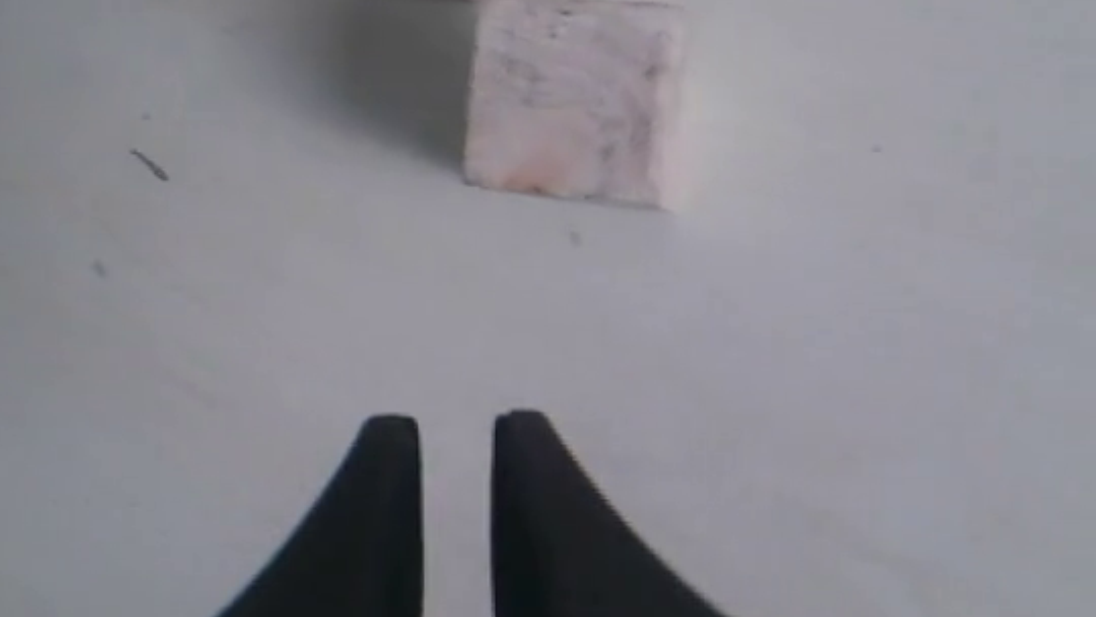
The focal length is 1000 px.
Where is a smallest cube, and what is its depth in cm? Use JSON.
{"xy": [575, 92], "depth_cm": 19.5}
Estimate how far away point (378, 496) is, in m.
0.09
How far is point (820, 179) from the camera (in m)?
0.22
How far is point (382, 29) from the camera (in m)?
0.25
